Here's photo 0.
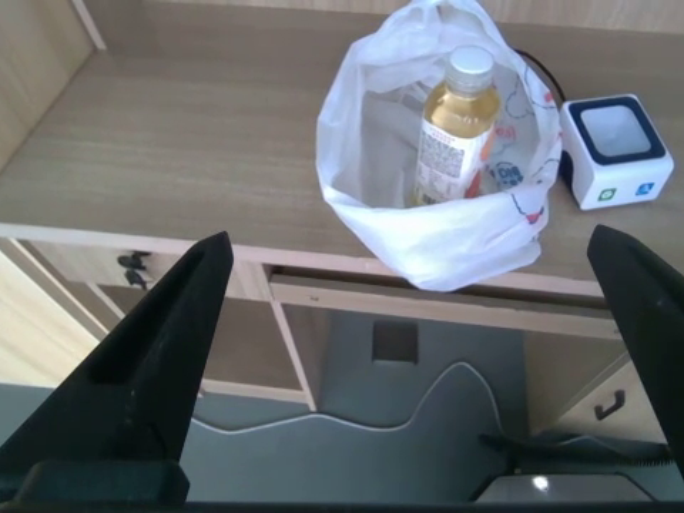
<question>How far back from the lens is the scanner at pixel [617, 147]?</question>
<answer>49.0 centimeters</answer>
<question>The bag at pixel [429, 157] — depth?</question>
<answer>45.1 centimeters</answer>
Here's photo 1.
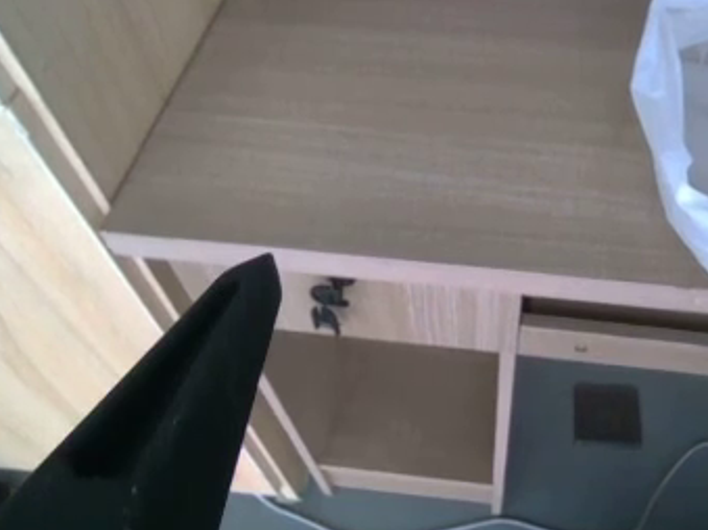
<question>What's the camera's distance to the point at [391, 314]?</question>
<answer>57.8 centimeters</answer>
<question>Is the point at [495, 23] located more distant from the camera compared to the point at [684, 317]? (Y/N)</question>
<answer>Y</answer>
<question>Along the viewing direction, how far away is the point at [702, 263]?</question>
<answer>42.9 centimeters</answer>
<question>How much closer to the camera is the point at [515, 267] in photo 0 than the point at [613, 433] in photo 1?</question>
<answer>64.4 centimeters</answer>
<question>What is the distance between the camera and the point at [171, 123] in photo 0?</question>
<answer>61.3 centimeters</answer>
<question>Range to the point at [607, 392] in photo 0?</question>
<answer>73.6 centimeters</answer>
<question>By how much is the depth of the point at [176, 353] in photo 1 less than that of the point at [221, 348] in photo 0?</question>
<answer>94.6 centimeters</answer>
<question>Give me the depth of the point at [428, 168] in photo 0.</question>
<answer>46.4 centimeters</answer>
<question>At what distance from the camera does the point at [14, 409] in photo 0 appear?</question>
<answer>114.3 centimeters</answer>
